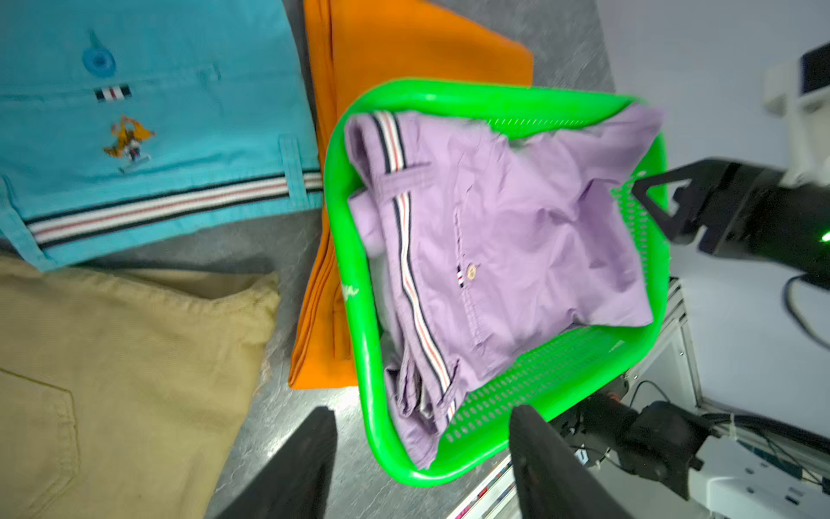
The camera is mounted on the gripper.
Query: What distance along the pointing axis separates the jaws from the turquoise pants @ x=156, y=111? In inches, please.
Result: 6 in in the pointing direction.
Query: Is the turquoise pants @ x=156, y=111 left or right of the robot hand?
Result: I'd say left.
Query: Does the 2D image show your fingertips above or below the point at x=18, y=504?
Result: In the 2D image, the fingertips are above the point at x=18, y=504.
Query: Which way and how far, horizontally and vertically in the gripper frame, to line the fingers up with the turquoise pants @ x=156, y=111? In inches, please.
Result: Move the gripper 7 in to the left and 3 in up.
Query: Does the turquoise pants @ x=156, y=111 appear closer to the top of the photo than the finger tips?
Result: Yes.
